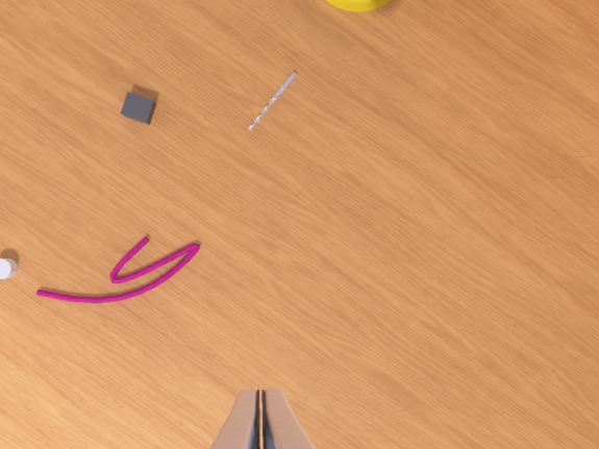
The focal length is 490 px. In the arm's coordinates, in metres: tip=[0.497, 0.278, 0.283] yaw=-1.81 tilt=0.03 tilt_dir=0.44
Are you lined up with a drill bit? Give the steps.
Drill bit: at (274, 99)
Spot straight below the gripper: (264, 300)
Gap right in the image ≈ 0.011 m
Gap up in the image ≈ 0.171 m
Image right, in the arm's axes = (cos(yaw), sin(yaw)) = (cos(-1.81), sin(-1.81)) = (-0.237, -0.972)
Image up, in the arm's axes = (-sin(yaw), cos(yaw)) = (0.972, -0.237)
Move = gap right × image right + gap up × image up = 0.011 × (-0.237, -0.972) + 0.171 × (0.972, -0.237) = (0.164, -0.051) m
Goal = tip + move = (0.497, 0.278) + (0.164, -0.051) = (0.661, 0.227) m
Length of the move = √(0.164² + (-0.051)²) = 0.172 m
Lined up (within 0.02 m)? 0.172 ≥ 0.02, so no
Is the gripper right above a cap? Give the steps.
Cap: at (3, 268)
Spot straight below the gripper: (264, 300)
Gap right in the image ≈ -0.218 m
Gap up in the image ≈ 0.032 m
Image right, in the arm's axes = (cos(yaw), sin(yaw)) = (cos(-1.81), sin(-1.81)) = (-0.237, -0.972)
Image up, in the arm's axes = (-sin(yaw), cos(yaw)) = (0.972, -0.237)
Move = gap right × image right + gap up × image up = -0.218 × (-0.237, -0.972) + 0.032 × (0.972, -0.237) = (0.083, 0.204) m
Goal = tip + move = (0.497, 0.278) + (0.083, 0.204) = (0.580, 0.482) m
Length of the move = √(0.083² + 0.204²) = 0.220 m
Lined up (within 0.02 m)? 0.220 ≥ 0.02, so no
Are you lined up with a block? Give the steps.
Block: at (139, 108)
Spot straight below the gripper: (264, 300)
Gap right in the image ≈ -0.101 m
Gap up in the image ≈ 0.163 m
Image right, in the arm's axes = (cos(yaw), sin(yaw)) = (cos(-1.81), sin(-1.81)) = (-0.237, -0.972)
Image up, in the arm's axes = (-sin(yaw), cos(yaw)) = (0.972, -0.237)
Move = gap right × image right + gap up × image up = -0.101 × (-0.237, -0.972) + 0.163 × (0.972, -0.237) = (0.182, 0.060) m
Goal = tip + move = (0.497, 0.278) + (0.182, 0.060) = (0.679, 0.338) m
Length of the move = √(0.182² + 0.060²) = 0.192 m
Lined up (within 0.02 m)? 0.192 ≥ 0.02, so no
